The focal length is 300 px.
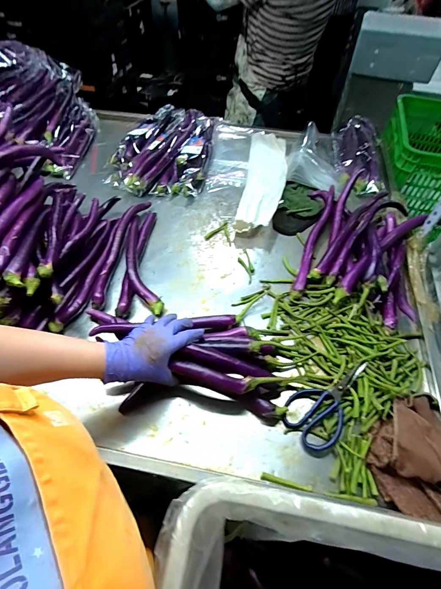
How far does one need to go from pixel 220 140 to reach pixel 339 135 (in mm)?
416

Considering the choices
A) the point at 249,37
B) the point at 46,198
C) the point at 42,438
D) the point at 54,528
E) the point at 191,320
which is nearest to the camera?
the point at 54,528

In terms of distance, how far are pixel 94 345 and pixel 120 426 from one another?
0.544 feet

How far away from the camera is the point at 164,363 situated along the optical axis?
0.50 metres

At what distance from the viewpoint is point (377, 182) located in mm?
913

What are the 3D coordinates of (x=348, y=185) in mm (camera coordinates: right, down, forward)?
(352, -300, 840)

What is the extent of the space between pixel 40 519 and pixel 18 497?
21 mm

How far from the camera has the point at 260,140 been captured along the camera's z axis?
1.07 m

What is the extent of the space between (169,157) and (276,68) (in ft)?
1.93

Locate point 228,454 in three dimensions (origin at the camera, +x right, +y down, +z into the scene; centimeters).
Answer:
(1.4, 26.7, 50.7)

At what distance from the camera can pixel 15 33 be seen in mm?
2026

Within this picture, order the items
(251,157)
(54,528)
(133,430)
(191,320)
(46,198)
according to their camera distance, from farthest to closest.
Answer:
1. (251,157)
2. (46,198)
3. (191,320)
4. (133,430)
5. (54,528)

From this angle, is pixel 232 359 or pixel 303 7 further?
pixel 303 7

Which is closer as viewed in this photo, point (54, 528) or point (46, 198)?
point (54, 528)

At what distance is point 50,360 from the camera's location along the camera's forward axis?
428 mm

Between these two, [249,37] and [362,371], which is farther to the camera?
[249,37]

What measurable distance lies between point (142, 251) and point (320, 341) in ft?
1.58

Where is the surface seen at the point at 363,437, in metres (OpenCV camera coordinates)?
(0.235, 0.234, 0.500)

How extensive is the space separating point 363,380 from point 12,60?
62.64 inches

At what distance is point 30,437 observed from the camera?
231 millimetres

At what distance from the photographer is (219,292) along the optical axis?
69.7 cm

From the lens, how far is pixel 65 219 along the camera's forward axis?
774mm

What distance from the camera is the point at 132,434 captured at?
0.51m
